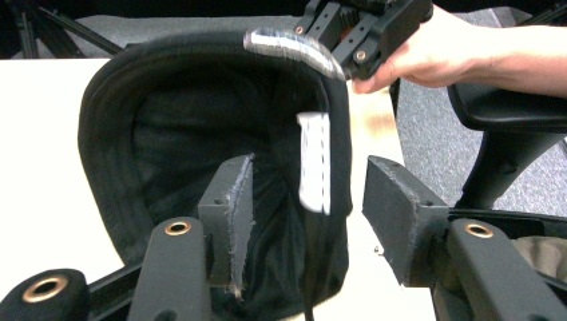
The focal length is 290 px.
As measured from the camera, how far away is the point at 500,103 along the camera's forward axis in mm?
302

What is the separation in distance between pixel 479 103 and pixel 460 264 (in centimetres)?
31.2

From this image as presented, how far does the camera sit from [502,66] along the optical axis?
0.257 meters

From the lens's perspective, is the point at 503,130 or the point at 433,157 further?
the point at 433,157

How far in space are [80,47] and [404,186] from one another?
1797 millimetres

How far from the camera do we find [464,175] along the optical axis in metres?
1.046

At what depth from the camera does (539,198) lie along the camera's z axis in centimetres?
97.8

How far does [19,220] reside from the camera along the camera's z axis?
0.275m

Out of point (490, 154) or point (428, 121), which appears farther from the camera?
point (428, 121)

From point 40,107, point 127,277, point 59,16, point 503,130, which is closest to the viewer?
point 127,277

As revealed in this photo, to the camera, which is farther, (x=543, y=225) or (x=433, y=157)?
(x=433, y=157)

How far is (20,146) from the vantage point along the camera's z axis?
0.325 meters

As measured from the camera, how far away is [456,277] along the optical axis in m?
0.064

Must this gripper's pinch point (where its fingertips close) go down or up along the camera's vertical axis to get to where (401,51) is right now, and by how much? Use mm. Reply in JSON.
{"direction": "up", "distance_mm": 87}

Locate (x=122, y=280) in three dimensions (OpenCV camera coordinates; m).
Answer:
(-0.035, 0.026, 0.062)

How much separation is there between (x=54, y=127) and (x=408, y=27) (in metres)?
0.383

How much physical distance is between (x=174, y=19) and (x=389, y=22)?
1625mm

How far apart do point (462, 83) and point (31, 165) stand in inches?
18.98

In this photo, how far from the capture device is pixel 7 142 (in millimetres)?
329

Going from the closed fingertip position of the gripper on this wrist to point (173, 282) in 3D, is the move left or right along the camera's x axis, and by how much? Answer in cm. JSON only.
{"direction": "left", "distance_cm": 3.0}

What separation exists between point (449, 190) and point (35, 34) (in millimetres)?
1685

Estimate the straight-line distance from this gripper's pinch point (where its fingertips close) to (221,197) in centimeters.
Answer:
4.7

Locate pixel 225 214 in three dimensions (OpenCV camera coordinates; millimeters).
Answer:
(-14, 13, 71)

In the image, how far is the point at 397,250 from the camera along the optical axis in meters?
0.080

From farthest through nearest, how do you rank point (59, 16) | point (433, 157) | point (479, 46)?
point (59, 16) → point (433, 157) → point (479, 46)

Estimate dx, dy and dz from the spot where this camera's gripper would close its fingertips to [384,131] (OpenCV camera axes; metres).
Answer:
(0.098, -0.039, 0.197)

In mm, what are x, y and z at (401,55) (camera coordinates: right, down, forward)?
(86, -77, 210)
